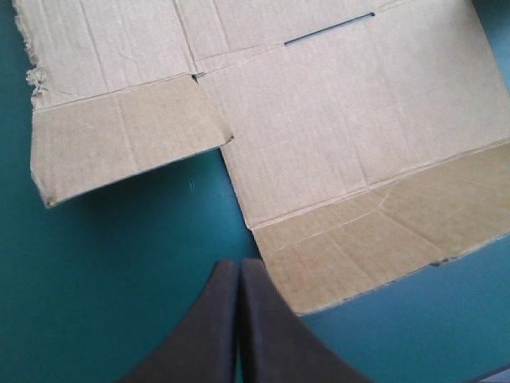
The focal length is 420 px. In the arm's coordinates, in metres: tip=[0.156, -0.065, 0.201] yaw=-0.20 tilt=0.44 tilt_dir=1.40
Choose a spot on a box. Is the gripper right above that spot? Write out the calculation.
Box: pixel (342, 143)
Where the gripper would land: (243, 250)
Gap right in the picture ≈ 0.061 m
Gap up in the picture ≈ 0.062 m
Picture right, in the arm's axes = (cos(yaw), sin(yaw)) = (cos(-0.20), sin(-0.20)) = (0.980, -0.199)
Picture up, in the arm's axes = (-sin(yaw), cos(yaw)) = (0.199, 0.980)
Move = gap right × picture right + gap up × picture up = 0.061 × (0.980, -0.199) + 0.062 × (0.199, 0.980) = (0.072, 0.049) m
Goal = tip + move = (0.156, -0.065) + (0.072, 0.049) = (0.228, -0.016) m
Distance to move = √(0.072² + 0.049²) = 0.087 m
Lined up (within 0.02 m)? 0.087 ≥ 0.02, so no
